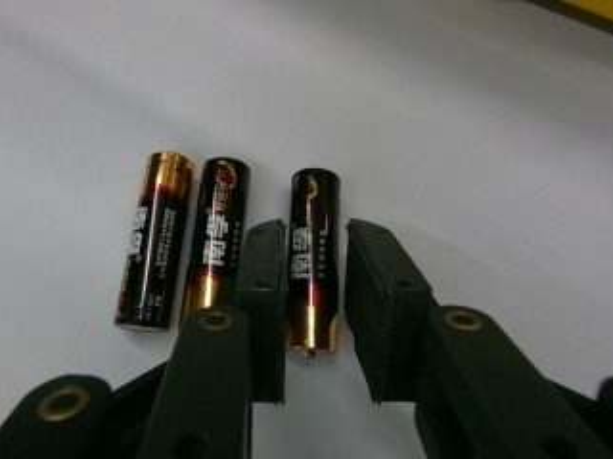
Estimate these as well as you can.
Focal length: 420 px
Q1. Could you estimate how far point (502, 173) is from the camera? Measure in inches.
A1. 5.1

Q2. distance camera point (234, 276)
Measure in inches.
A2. 4.1

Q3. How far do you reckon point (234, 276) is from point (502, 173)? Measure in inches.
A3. 3.4

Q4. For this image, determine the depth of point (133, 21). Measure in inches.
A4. 5.8

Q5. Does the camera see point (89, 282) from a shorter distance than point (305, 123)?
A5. Yes.

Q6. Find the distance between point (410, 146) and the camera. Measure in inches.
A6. 5.2

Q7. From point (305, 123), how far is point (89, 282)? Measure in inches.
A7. 3.2

